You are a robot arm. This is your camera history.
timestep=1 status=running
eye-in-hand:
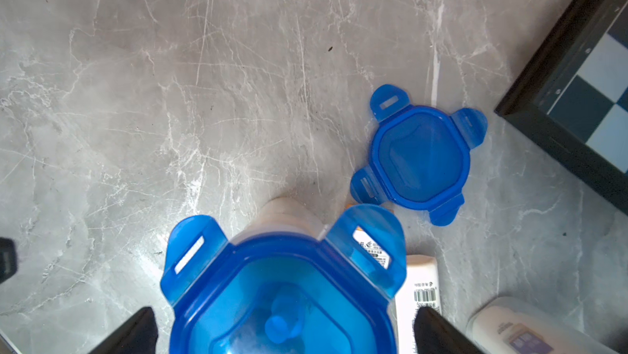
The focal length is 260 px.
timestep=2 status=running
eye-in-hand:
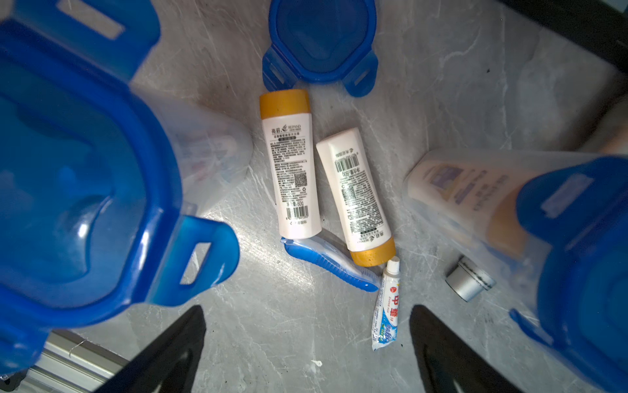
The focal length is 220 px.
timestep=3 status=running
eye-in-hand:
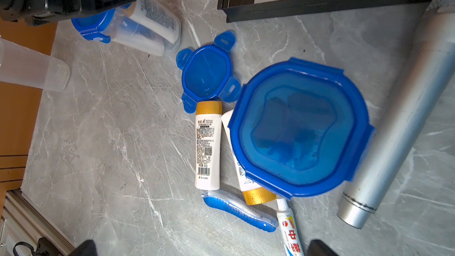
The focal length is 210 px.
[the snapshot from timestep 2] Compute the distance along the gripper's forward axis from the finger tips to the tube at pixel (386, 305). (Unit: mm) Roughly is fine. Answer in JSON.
{"result_mm": 91}
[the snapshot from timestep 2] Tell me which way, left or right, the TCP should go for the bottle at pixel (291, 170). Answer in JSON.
{"result": "left"}
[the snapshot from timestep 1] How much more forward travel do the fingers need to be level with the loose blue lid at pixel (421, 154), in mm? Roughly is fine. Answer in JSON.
{"result_mm": 151}
